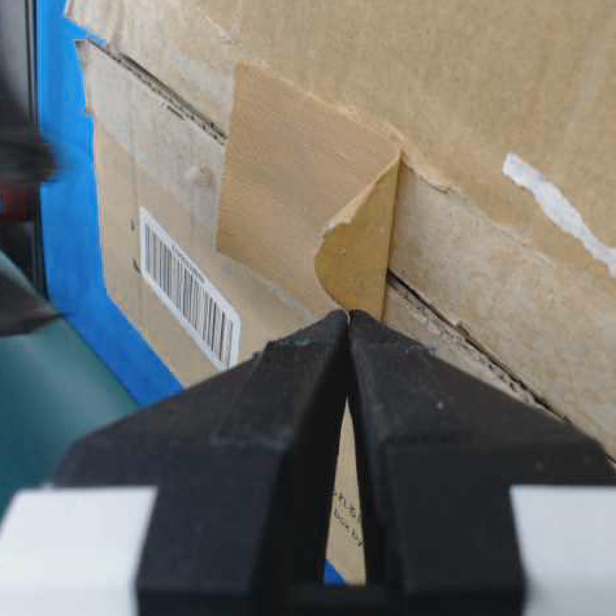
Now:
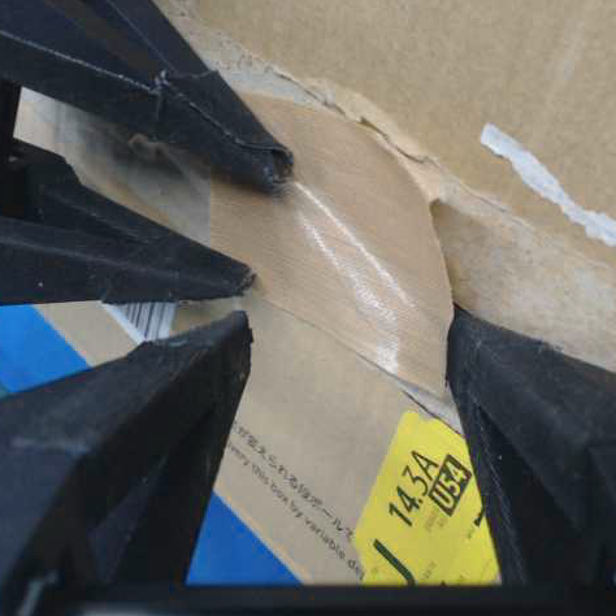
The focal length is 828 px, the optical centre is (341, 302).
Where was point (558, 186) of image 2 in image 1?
[580, 220]
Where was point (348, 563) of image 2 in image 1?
hidden
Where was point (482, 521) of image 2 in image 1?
hidden
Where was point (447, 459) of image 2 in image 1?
hidden
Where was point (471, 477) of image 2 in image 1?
hidden
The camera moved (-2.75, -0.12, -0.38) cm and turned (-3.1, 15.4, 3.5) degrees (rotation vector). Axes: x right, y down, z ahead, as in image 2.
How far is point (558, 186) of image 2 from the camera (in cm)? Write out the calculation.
In image 1: (580, 220)
Lens distortion: small
With the camera's turn undone = (580, 220) rotated by (3.1, -15.4, -3.5) degrees = (345, 171)
Shift in x = 345 − 558 = -213 px
Pixels from centre = 345 − 341 = 4 px
Depth = (focal length × move right − pixels from centre × move ahead) / shift = (828 × (-2.75) − 4 × (-0.38)) / (-213) = (-2277 − (-1.52)) / (-213) = -2275.48 / (-213) = 10.7 cm
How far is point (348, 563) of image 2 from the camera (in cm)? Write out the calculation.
In image 1: hidden, so can't triangulate
Depth ≈ 15.6 cm
